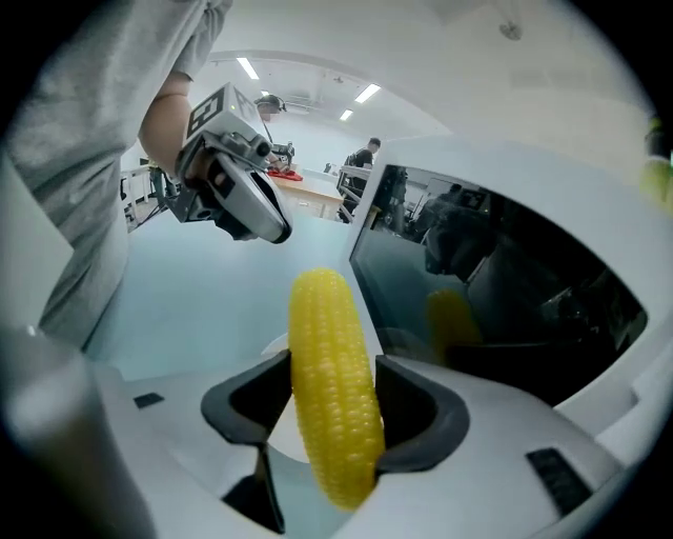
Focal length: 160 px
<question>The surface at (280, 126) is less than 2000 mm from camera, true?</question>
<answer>no</answer>
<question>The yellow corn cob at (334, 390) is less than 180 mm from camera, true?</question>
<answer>yes</answer>
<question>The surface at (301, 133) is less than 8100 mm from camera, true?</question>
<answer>yes</answer>
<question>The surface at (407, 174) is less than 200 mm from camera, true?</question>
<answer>yes</answer>
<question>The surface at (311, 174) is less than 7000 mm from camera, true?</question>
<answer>yes</answer>
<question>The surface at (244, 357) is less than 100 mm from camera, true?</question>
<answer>no</answer>
